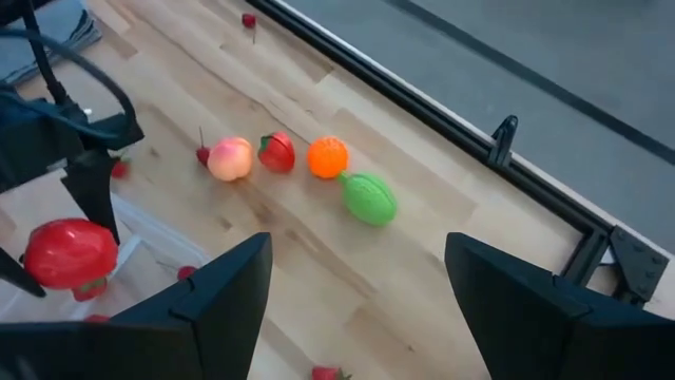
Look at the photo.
Should a gripper that must stay clear of the green fruit near [369, 195] avoid moving left from the peach, as seen by the camera?
[1] yes
[2] no
2
Seen from the wrist camera, should the robot steer its gripper right or left to approach the peach?
[1] left
[2] right
1
